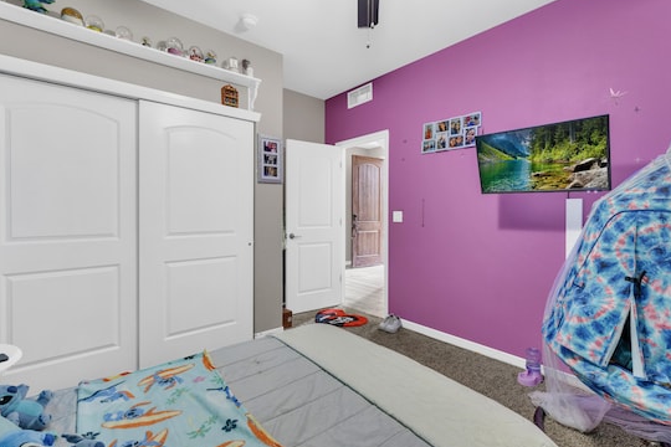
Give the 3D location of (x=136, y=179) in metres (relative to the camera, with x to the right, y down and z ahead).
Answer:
(-1.41, -0.32, 2.17)

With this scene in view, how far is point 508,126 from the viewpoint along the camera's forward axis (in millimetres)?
2460

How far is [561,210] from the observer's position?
2190mm

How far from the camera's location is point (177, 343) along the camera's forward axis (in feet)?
7.81

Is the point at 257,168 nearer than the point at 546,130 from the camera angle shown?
No

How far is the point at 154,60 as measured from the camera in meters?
2.25

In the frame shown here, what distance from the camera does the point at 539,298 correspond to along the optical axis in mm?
2314

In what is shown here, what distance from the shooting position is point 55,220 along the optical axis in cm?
190

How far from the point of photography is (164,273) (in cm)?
231

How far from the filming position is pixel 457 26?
2.49m

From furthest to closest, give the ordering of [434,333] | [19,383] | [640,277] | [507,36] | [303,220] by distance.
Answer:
[303,220], [434,333], [507,36], [19,383], [640,277]

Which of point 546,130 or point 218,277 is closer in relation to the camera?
point 546,130

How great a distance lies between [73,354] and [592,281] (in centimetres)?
284

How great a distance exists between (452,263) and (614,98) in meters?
1.64

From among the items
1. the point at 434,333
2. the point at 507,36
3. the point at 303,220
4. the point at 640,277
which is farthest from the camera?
the point at 303,220

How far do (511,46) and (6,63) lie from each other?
11.0 ft

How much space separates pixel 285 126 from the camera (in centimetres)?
386

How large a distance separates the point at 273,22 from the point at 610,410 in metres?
3.29

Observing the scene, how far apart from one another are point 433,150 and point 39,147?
296cm

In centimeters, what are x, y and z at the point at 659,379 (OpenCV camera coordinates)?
(107, 51, 104)

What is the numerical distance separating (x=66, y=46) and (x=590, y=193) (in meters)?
3.55

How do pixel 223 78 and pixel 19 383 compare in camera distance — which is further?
pixel 223 78

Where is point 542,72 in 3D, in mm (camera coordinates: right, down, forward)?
(1547, -1133, 2270)
